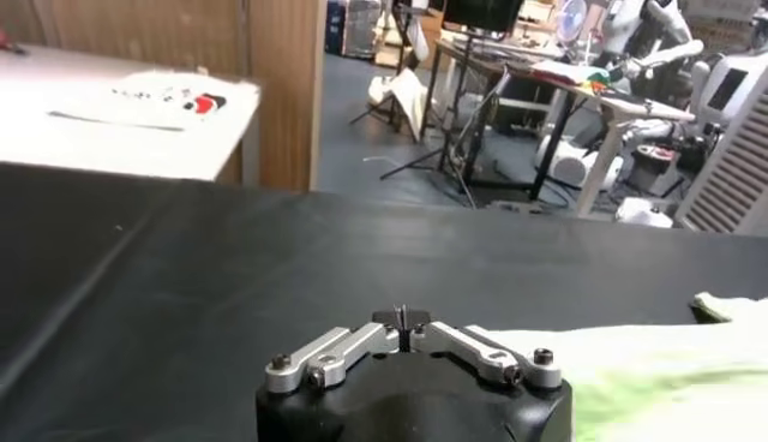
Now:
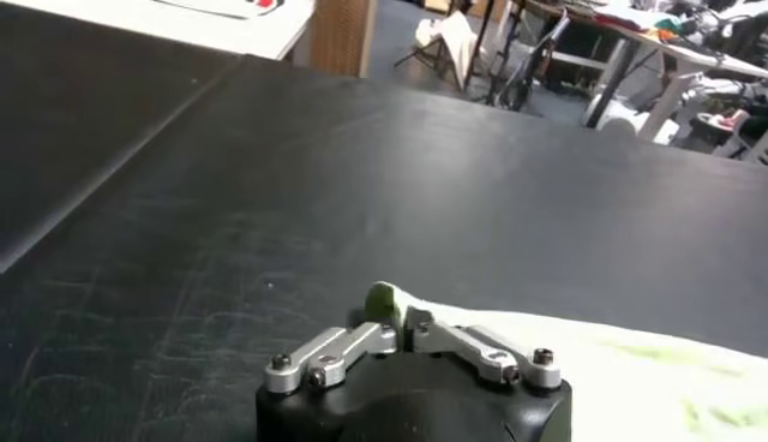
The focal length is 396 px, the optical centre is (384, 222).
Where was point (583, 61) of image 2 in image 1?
[528, 105]
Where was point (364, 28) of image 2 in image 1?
[311, 114]
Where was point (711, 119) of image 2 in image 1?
[649, 150]
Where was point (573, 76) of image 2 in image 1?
[520, 119]
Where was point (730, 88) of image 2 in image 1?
[662, 127]
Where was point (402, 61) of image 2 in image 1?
[358, 119]
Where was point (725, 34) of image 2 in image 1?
[647, 76]
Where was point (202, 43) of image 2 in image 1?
[134, 168]
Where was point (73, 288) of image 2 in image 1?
out of view
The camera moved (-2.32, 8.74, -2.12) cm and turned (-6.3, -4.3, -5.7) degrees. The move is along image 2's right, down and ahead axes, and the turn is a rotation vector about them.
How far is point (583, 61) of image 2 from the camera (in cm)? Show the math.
Match in image 1: (528, 105)
Lens distortion: small
Corrected for the turn = (528, 105) rotated by (6.3, 4.3, 5.7) degrees = (583, 69)
Shift in y = 69 − 61 = 8 px, too small to triangulate
Estimated depth ≈ 351.5 cm
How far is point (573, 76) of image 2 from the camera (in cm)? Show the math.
Match in image 1: (520, 119)
Lens distortion: small
Corrected for the turn = (520, 119) rotated by (6.3, 4.3, 5.7) degrees = (572, 84)
Shift in y = 84 − 76 = 8 px, too small to triangulate
Estimated depth ≈ 367.3 cm
